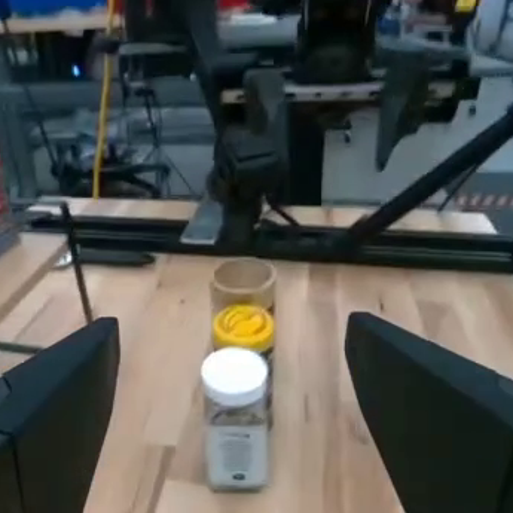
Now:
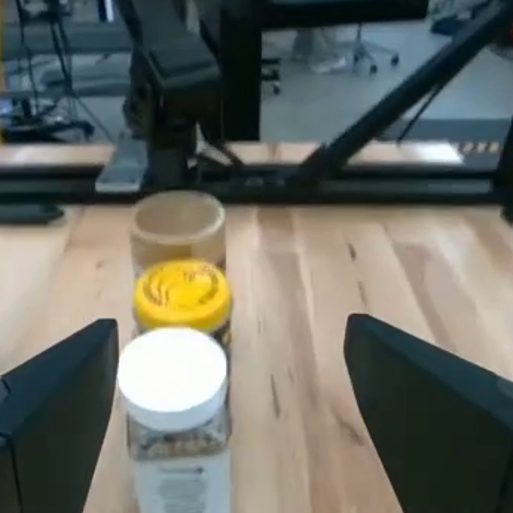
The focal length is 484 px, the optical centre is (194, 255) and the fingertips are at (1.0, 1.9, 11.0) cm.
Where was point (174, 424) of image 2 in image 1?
[234, 403]
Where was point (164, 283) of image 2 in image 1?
[232, 318]
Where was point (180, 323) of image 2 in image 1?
[241, 345]
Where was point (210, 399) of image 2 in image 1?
[255, 391]
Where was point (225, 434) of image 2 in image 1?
[264, 417]
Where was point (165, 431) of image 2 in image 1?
[228, 407]
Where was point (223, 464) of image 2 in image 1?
[262, 434]
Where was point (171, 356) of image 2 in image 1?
[233, 364]
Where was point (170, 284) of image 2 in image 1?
[236, 320]
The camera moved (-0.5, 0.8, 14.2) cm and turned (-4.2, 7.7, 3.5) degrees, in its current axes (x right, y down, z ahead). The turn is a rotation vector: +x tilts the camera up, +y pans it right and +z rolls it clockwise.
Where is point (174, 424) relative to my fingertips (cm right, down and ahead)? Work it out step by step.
Match in image 1: (234, 403)
Lens distortion: small
With the camera's turn undone = (234, 403) rotated by (4.2, -7.7, -3.5) degrees = (176, 364)
Disparity in y = 364 - 424 = -60 px
Pixels from centre = 364 - 255 = 109 px
Depth = (focal length × move down - pixels from centre × move ahead) / disparity = (484 × 0.8 - 109 × 14.2) / (-60) = (387.2 - 1547.8) / (-60) = -1160.6 / (-60) = 19.3 cm
Right of the camera = (x - centre x) × depth / focal length = (174 - 194) × 19.3 / 484 = -0.8 cm
Down from the camera = (y - centre y) × depth / focal length = (424 - 255) × 19.3 / 484 = 6.7 cm
Offset = (right, down, depth) - fingertips = (-0.8, 6.7, 19.3) - (1.0, 1.9, 11.0) = (-1.8, 4.8, 8.3) cm
Between the fingers? no
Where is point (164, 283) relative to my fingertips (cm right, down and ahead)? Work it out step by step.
Match in image 1: (232, 318)
Lens distortion: small
With the camera's turn undone = (232, 318) rotated by (4.2, -7.7, -3.5) degrees = (169, 282)
Disparity in x = 169 - 164 = 5 px, too small to triangulate
Estimated depth ≈ 24.5 cm
Right of the camera = (x - centre x) × depth / focal length = (164 - 194) × 24.5 / 484 = -1.5 cm
Down from the camera = (y - centre y) × depth / focal length = (283 - 255) × 24.5 / 484 = 1.4 cm
Offset = (right, down, depth) - fingertips = (-1.5, 1.4, 24.5) - (1.0, 1.9, 11.0) = (-2.5, -0.5, 13.5) cm
Between the fingers? no
